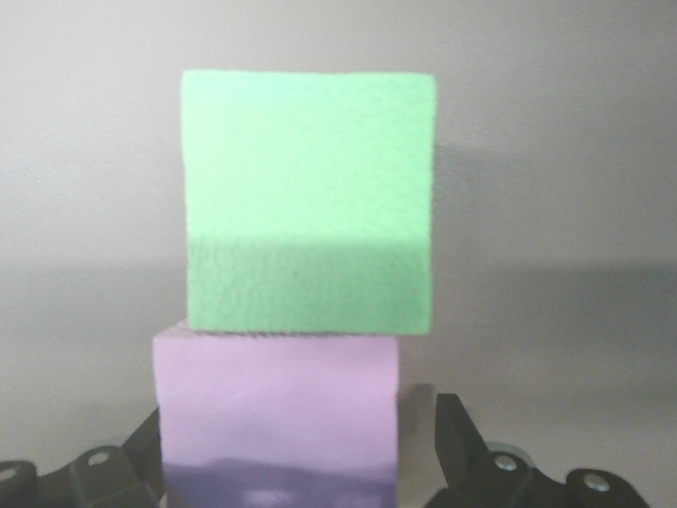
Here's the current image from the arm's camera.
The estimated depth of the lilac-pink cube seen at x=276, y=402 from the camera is ten centimetres.
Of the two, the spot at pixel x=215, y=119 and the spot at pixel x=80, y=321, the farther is the spot at pixel x=80, y=321.
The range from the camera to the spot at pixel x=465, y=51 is fifteen centimetres.
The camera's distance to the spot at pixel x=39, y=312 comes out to sixteen centimetres.
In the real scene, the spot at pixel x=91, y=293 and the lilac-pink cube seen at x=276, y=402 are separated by ten centimetres, point to point.
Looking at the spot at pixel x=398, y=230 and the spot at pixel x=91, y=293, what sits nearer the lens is the spot at pixel x=398, y=230.
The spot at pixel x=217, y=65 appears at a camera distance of fifteen centimetres.
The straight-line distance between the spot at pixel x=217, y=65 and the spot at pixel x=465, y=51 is nine centimetres.
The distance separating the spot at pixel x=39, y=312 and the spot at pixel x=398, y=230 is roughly fifteen centimetres.
